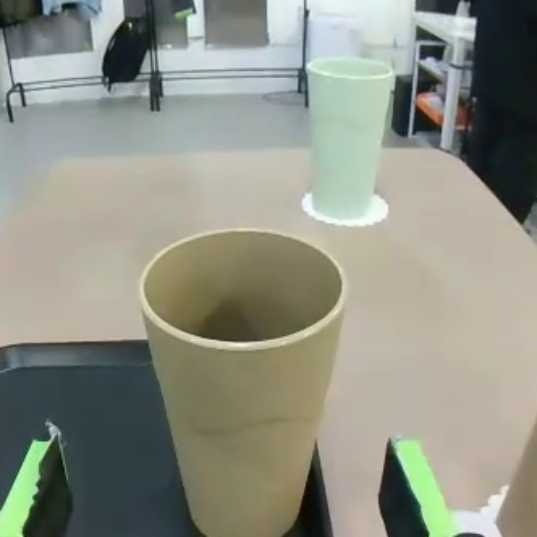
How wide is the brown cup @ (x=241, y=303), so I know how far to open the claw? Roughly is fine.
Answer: 70 mm
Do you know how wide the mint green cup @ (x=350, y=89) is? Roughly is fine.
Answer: 71 mm
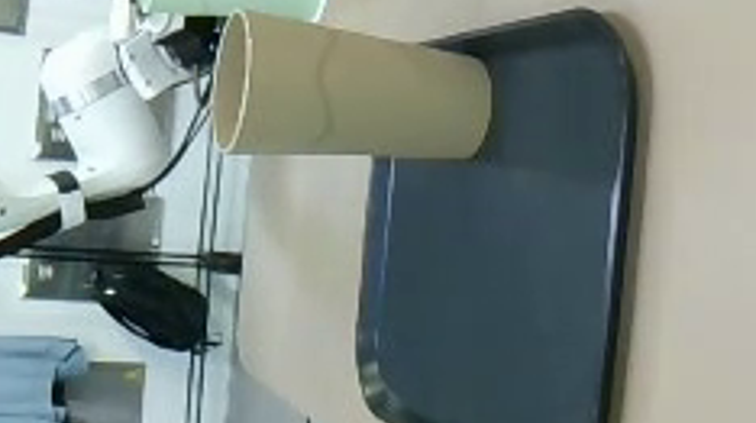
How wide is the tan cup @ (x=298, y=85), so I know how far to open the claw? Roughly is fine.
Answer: 70 mm
